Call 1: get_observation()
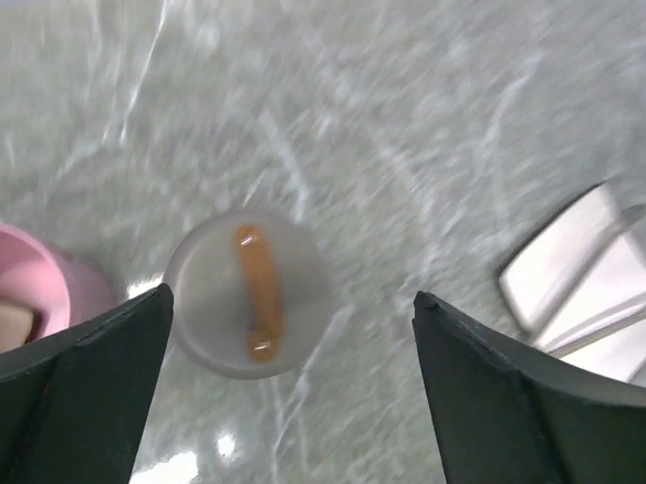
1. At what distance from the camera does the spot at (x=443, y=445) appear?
117 millimeters.
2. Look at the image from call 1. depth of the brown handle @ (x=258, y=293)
253 millimeters.
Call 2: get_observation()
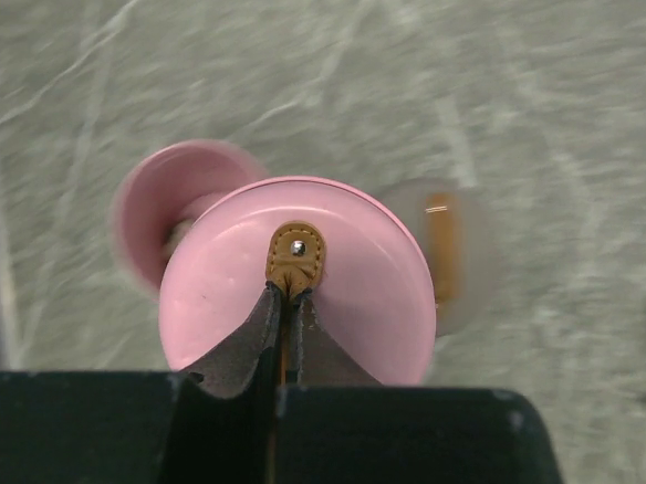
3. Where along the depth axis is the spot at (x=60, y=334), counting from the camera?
403 millimeters.
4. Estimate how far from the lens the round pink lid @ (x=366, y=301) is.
152 millimeters.
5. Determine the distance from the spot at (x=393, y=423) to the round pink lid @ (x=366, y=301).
120 millimeters.
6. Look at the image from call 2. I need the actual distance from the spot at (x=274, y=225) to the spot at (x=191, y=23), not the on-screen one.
390 millimeters.
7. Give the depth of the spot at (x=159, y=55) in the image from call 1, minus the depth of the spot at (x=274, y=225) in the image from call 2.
281 millimeters.
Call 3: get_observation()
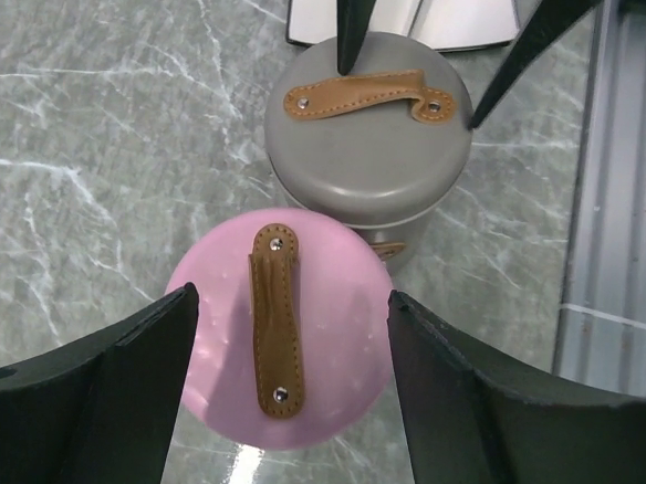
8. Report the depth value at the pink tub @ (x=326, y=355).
179 millimeters.
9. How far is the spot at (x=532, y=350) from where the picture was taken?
333 millimeters.
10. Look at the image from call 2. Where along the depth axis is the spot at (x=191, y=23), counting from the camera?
447 millimeters.
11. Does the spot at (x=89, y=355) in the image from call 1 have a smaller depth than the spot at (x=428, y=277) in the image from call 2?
Yep.
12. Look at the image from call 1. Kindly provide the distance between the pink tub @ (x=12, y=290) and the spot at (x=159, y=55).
260 millimeters.
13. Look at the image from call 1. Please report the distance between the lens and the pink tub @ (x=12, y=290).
356 millimeters.
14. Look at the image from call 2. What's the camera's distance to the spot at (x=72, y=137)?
421 millimeters.
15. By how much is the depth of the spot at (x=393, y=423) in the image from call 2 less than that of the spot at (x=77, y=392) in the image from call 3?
41 millimeters.
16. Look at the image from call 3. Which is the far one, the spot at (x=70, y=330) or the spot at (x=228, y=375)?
The spot at (x=70, y=330).
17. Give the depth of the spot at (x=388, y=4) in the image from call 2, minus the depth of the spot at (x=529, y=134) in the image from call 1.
-91 millimeters.
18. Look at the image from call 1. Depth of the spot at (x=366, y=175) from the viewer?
482 millimeters.
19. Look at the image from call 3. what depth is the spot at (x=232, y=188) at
385 millimeters.
